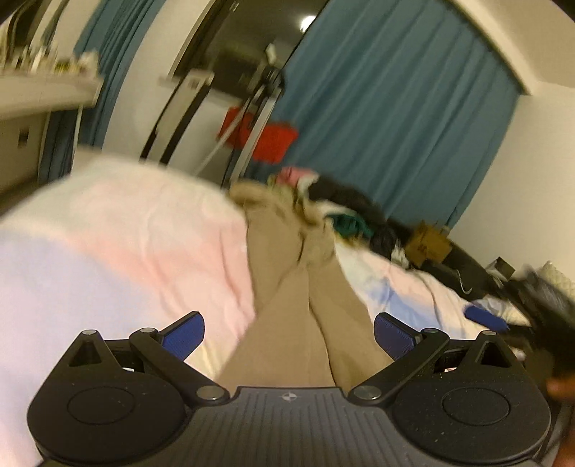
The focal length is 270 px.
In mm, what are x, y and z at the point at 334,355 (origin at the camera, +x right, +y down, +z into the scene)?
(57, 145, 334)

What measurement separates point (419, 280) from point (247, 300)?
2.161 feet

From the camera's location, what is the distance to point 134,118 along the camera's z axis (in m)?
1.323

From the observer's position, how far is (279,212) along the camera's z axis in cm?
55.0

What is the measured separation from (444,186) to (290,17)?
1.630 metres

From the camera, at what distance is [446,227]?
192.5 centimetres

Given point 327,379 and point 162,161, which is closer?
point 327,379

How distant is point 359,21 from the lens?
1.138 meters

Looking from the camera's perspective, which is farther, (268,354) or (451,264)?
(451,264)

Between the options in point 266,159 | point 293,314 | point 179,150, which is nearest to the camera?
point 293,314

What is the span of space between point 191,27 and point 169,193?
142.2 centimetres

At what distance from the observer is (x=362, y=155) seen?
5.236 ft

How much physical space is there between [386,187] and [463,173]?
27.79 inches

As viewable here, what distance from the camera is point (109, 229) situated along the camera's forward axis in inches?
12.11

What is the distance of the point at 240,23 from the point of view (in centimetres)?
125.3

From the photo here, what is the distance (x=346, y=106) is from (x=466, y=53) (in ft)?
3.678

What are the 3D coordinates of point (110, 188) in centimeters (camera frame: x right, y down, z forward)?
(-31.6, -10.1, 38.1)

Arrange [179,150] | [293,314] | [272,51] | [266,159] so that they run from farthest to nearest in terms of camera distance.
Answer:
[179,150] → [266,159] → [272,51] → [293,314]

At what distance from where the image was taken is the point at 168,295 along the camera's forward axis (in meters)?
0.291

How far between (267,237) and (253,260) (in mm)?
76

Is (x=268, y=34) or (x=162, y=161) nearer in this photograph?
(x=162, y=161)

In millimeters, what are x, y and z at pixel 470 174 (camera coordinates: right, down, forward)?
(1420, -574, 1712)

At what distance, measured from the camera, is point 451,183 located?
5.712 ft
